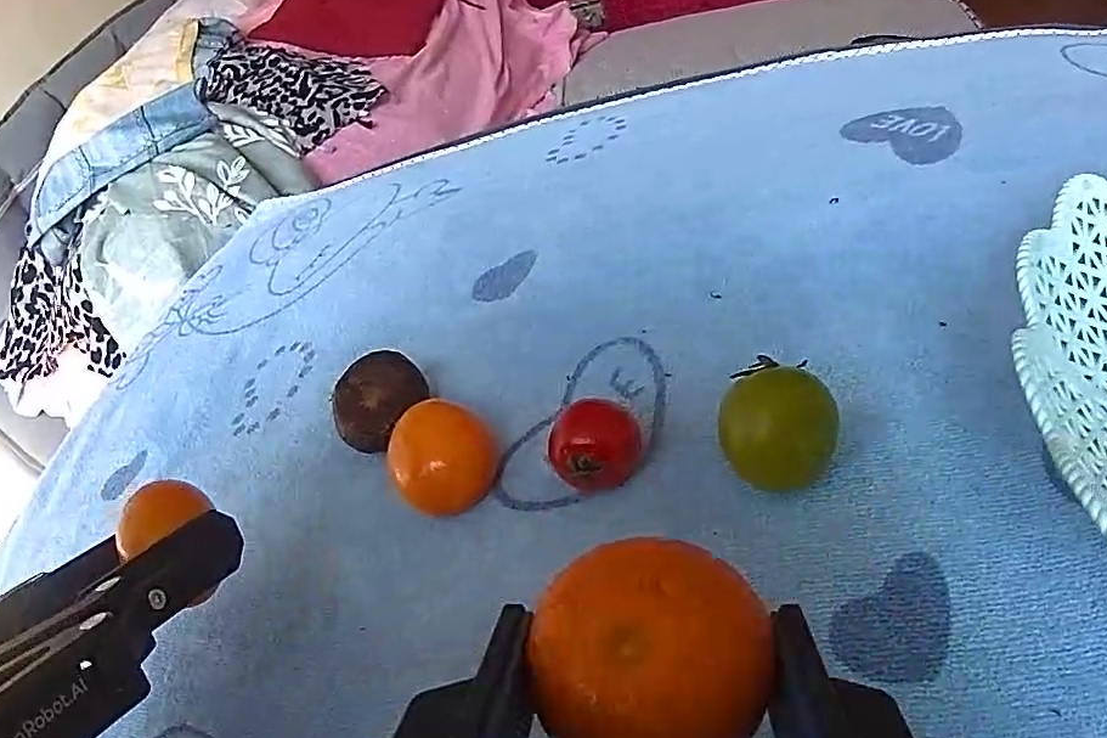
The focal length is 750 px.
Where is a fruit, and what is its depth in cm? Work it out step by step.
Pixel: (650, 651)
Opposite edges: (529, 663), (773, 663)
Apparent size = 773 - 529 = 244 px
Physical size ≈ 3.5 cm
Distance from the camera = focal length × physical size / apparent size = 750 × 3.5 / 244 = 10.8 cm
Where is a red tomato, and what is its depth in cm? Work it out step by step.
Pixel: (596, 437)
Opposite edges: (548, 445), (642, 445)
Apparent size = 642 - 548 = 94 px
Physical size ≈ 2.9 cm
Distance from the camera = focal length × physical size / apparent size = 750 × 2.9 / 94 = 23.1 cm
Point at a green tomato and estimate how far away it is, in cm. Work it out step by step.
Pixel: (778, 415)
Opposite edges: (760, 488), (794, 367)
Apparent size = √((794 - 760)² + (488 - 367)²) = 126 px
Physical size ≈ 3.5 cm
Distance from the camera = focal length × physical size / apparent size = 750 × 3.5 / 126 = 20.8 cm
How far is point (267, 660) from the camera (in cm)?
22.3
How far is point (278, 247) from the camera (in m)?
0.491
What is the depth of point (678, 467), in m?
0.234
